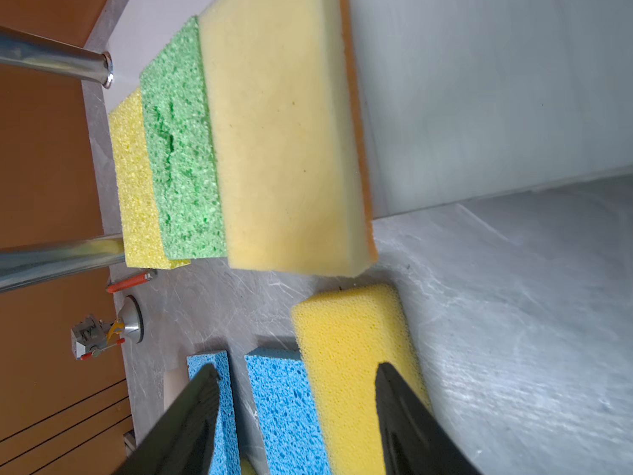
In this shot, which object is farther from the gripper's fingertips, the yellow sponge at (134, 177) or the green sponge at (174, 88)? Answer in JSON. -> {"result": "yellow sponge"}
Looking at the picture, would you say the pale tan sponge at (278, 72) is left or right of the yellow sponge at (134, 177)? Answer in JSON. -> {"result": "right"}
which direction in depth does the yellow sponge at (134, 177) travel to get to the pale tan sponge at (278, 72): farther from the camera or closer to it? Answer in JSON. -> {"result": "closer"}
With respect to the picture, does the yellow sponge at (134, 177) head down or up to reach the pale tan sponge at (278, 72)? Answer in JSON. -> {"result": "up"}
